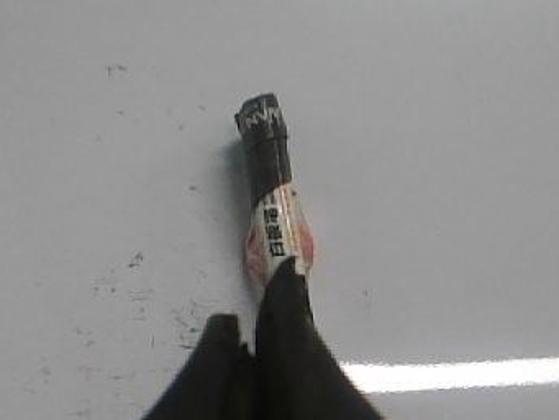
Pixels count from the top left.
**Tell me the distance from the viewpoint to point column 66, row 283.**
Around 35.0 centimeters

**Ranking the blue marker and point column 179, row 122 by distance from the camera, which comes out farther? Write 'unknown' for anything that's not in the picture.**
unknown

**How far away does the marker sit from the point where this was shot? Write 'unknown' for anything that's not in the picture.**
Around 32.2 centimeters

